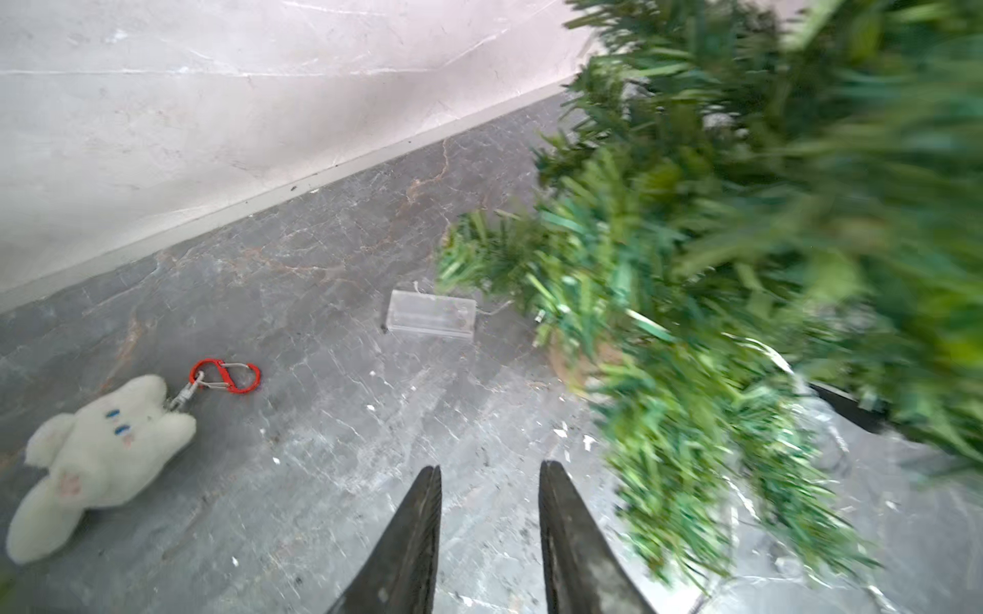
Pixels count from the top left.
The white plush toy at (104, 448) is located 27 centimeters from the end effector's fingertips.
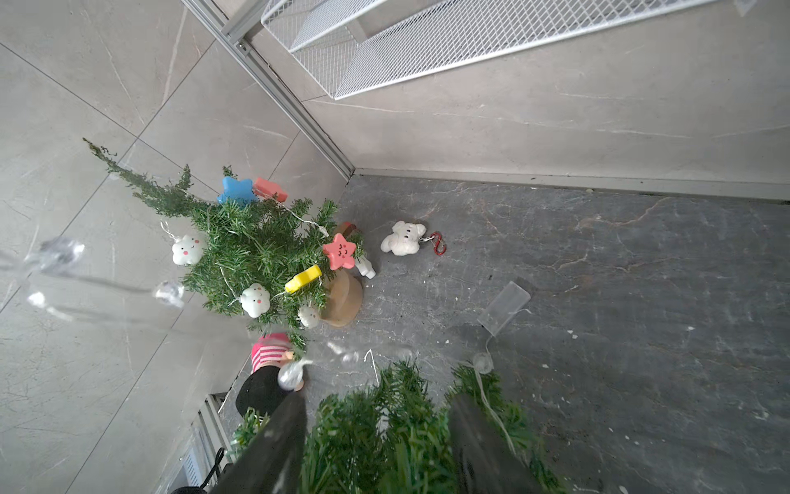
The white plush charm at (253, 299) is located 36 centimeters from the end effector's fingertips.
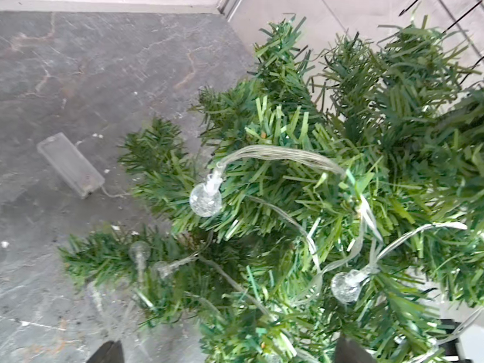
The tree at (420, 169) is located 12 centimeters from the end effector's fingertips.
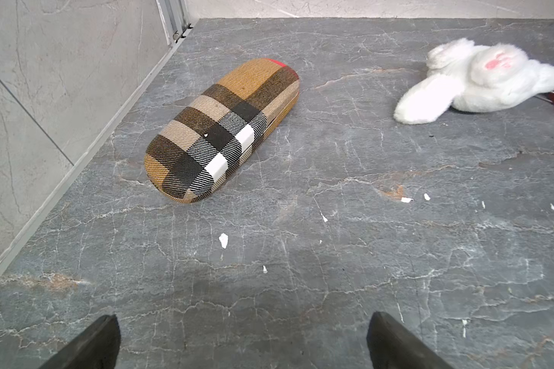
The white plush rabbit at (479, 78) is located 24 centimeters from the end effector's fingertips.
